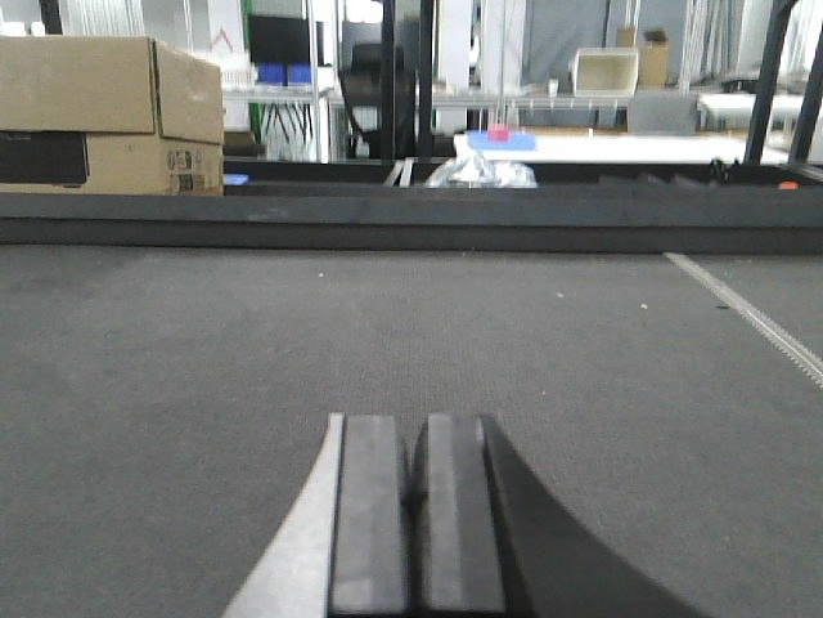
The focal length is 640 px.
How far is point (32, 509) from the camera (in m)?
0.40
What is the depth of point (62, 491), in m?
0.42
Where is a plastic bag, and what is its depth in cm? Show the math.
Location: (472, 173)
Endpoints: (435, 170), (531, 170)
Size in pixels = 531 - 435 = 96 px
Real size ~ 24.1 cm
Distance from the camera = focal length * real size / size in pixels = 640 * 24.1 / 96 = 160.7 cm
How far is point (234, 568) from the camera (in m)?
0.36
